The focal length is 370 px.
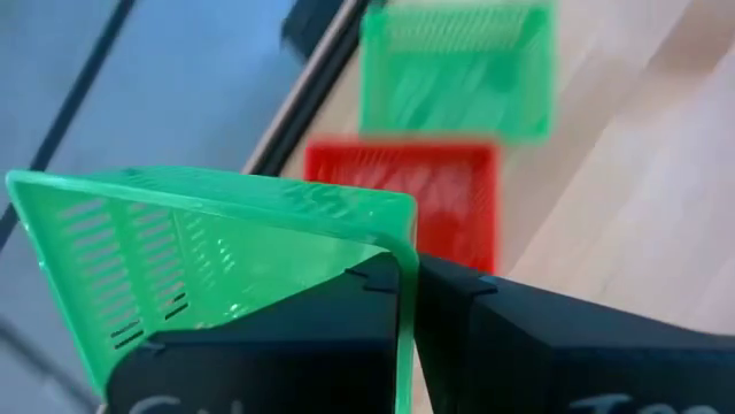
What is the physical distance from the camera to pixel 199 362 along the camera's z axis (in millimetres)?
35

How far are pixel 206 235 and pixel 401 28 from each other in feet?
0.941

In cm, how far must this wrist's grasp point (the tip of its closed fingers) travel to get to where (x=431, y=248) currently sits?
24.9

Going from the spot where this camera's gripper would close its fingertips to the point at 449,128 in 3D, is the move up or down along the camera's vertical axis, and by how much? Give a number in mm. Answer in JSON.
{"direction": "up", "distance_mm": 100}

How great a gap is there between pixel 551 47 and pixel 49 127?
200.3 centimetres

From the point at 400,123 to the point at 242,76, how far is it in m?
1.270

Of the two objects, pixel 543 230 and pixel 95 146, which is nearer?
pixel 543 230

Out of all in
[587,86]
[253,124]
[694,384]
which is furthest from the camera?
[253,124]

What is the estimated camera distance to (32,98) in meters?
1.611

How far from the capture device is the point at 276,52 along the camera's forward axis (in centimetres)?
142.3

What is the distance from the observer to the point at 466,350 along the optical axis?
0.062m

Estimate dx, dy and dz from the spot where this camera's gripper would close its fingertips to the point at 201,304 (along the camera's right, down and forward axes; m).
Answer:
(-0.098, 0.029, 0.084)

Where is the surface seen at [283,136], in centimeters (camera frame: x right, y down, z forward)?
(-9.3, -7.9, 39.2)

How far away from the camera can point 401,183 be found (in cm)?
36.1

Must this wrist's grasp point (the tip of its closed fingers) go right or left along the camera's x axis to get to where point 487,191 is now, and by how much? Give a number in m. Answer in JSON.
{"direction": "right", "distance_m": 0.090}

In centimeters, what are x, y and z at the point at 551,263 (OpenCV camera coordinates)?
(17.0, 4.9, 34.7)

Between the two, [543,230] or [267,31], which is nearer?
[543,230]

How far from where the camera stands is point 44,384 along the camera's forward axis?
5.002ft

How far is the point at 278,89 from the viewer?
140.6 cm

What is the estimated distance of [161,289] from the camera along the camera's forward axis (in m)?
0.179

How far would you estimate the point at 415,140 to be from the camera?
329 mm

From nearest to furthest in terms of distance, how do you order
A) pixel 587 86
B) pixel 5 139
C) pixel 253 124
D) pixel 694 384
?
pixel 694 384
pixel 587 86
pixel 253 124
pixel 5 139

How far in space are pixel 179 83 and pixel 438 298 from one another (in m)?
1.703

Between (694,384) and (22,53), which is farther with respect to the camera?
(22,53)

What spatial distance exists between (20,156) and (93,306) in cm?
204.0

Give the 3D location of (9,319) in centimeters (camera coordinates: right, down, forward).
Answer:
(-156.6, 46.7, 159.8)

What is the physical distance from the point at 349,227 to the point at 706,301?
0.389 m
